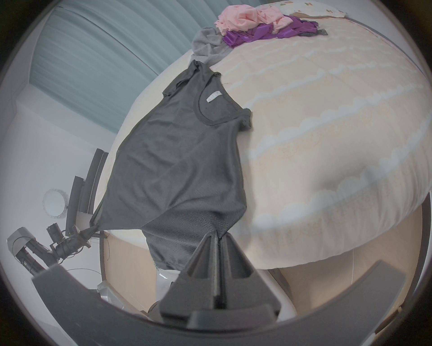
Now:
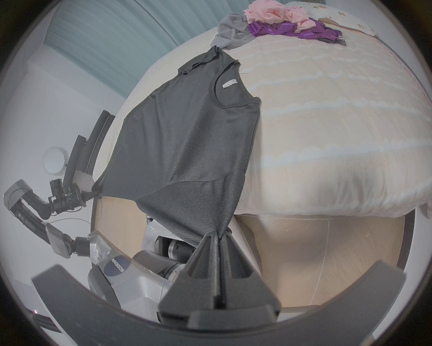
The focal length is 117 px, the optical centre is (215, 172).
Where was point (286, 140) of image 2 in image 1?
[316, 175]
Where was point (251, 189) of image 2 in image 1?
[279, 251]
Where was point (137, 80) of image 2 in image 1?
[125, 115]
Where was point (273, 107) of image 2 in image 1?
[284, 128]
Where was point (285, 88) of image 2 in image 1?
[290, 98]
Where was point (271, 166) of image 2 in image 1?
[303, 218]
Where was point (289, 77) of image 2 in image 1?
[289, 84]
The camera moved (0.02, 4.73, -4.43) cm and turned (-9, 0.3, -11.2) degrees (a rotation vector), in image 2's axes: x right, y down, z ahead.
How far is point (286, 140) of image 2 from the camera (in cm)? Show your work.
In image 1: (316, 175)
Lens distortion: too large to triangulate
Estimated depth ≈ 13.2 cm
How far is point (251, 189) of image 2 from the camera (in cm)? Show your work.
In image 1: (279, 251)
Lens distortion: too large to triangulate
Estimated depth ≈ 14.2 cm
